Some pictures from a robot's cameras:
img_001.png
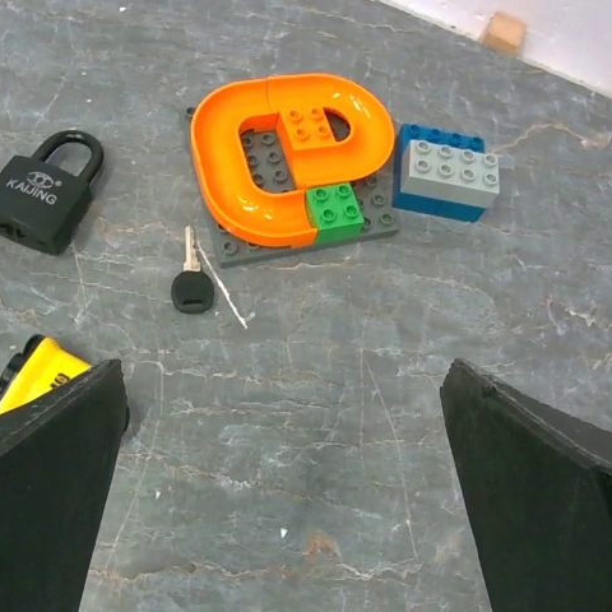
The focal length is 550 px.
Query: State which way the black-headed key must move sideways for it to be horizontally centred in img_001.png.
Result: Right
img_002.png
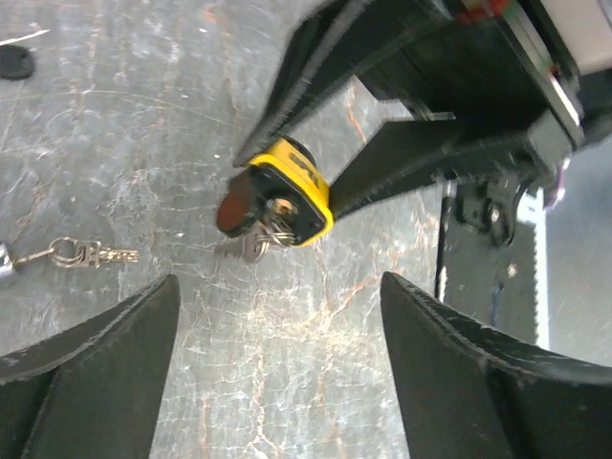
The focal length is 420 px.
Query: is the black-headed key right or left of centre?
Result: Left
